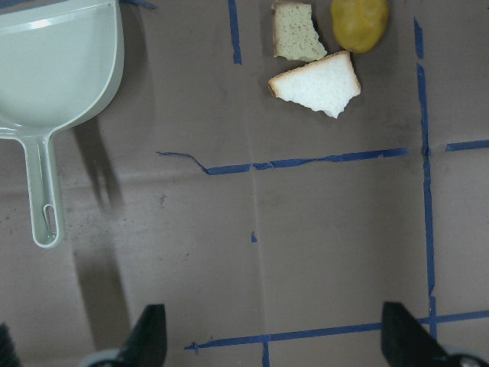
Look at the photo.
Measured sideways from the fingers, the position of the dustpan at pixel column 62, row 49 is 25 centimeters left.
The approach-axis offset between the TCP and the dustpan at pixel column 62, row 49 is 31 centimeters.
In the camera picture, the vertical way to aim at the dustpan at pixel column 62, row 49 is up.
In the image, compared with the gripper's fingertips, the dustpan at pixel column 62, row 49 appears higher.
